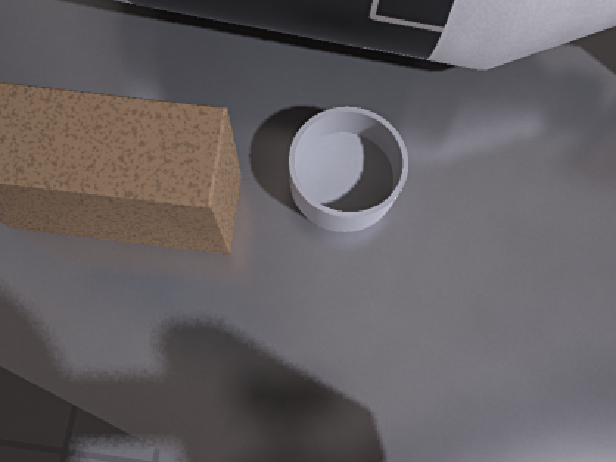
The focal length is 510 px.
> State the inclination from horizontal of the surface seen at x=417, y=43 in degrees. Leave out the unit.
79
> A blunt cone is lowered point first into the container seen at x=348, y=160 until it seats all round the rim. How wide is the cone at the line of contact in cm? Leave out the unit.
3
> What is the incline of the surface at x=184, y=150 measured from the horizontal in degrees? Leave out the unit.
0
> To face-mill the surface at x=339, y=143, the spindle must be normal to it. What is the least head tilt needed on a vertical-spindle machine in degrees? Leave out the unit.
0
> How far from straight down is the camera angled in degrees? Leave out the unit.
18
